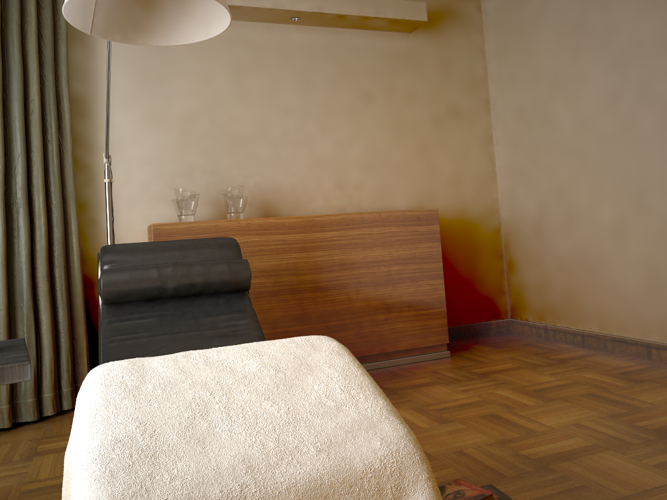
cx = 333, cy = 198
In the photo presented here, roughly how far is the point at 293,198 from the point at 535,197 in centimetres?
162

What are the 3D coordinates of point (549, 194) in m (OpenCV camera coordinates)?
(1.40, -0.02, 3.73)

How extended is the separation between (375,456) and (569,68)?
311 centimetres

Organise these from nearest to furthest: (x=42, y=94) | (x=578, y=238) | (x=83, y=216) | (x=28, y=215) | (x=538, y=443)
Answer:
(x=538, y=443) < (x=28, y=215) < (x=42, y=94) < (x=83, y=216) < (x=578, y=238)

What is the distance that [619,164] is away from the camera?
3.21 meters

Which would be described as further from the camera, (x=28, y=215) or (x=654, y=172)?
(x=654, y=172)

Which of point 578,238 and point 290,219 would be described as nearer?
point 290,219

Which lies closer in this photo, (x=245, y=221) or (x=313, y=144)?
(x=245, y=221)

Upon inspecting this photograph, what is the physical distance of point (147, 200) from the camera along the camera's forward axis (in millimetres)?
3336

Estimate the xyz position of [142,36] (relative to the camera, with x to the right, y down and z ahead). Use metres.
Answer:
(-0.60, -0.51, 1.82)

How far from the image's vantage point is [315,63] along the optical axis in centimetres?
379

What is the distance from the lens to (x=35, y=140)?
2.82 meters

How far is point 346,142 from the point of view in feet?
12.5

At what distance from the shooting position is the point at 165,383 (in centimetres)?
119

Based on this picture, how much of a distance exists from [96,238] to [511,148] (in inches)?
109

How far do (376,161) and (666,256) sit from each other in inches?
70.1

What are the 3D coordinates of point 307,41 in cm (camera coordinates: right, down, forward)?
(-17, -103, 378)

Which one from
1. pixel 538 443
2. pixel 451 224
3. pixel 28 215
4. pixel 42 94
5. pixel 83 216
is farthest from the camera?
pixel 451 224

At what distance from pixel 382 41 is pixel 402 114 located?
0.52 metres

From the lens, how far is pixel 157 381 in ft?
3.94

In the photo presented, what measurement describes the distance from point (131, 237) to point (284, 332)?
104 cm

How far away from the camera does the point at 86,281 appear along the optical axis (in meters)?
3.18

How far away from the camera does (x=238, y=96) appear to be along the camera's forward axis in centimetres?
358
